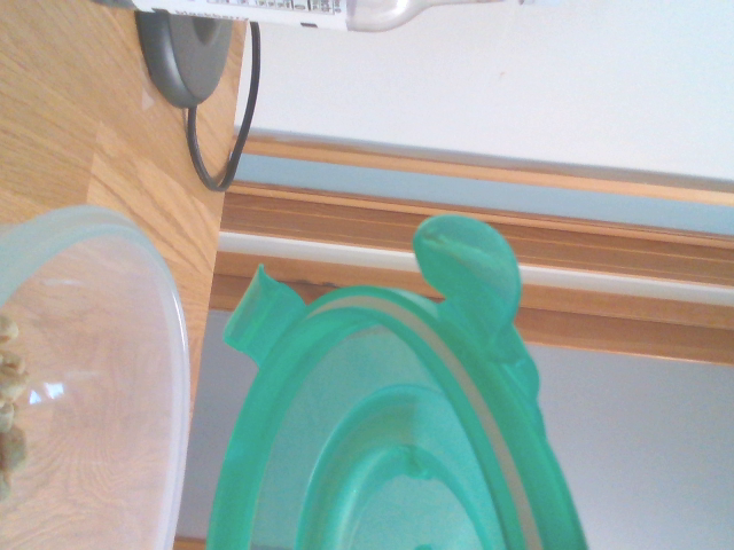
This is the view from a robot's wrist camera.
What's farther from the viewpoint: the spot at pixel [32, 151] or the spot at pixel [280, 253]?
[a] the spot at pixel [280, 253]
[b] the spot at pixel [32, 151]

[a] the spot at pixel [280, 253]

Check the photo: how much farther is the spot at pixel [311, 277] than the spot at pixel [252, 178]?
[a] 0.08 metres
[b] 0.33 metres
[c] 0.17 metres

[b] 0.33 metres

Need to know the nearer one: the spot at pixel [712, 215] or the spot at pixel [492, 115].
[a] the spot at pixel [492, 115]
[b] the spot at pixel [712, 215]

[a] the spot at pixel [492, 115]

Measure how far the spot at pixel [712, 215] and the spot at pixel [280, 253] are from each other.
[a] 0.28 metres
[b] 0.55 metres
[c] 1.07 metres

[c] 1.07 metres

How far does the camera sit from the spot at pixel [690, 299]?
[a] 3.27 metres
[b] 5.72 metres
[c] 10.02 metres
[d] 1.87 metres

[d] 1.87 metres

